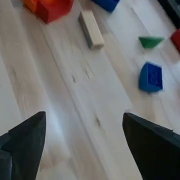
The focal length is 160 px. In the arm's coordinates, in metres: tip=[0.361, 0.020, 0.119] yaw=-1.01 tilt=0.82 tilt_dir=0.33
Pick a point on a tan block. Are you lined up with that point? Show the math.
Tan block: at (91, 29)
Going straight down, the gripper lands at: (57, 141)
Offset right in the image ≈ 0.051 m
Offset up in the image ≈ 0.195 m
Image right, in the arm's axes = (cos(yaw), sin(yaw)) = (cos(-1.01), sin(-1.01)) = (0.532, -0.847)
Image up, in the arm's axes = (-sin(yaw), cos(yaw)) = (0.847, 0.532)
Move = offset right · image right + offset up · image up = 0.051 · (0.532, -0.847) + 0.195 · (0.847, 0.532) = (0.192, 0.061) m
New position = tip + move = (0.361, 0.020) + (0.192, 0.061) = (0.553, 0.081) m
Distance to move = √(0.192² + 0.061²) = 0.201 m
Lined up (within 0.02 m)? 0.201 ≥ 0.02, so no
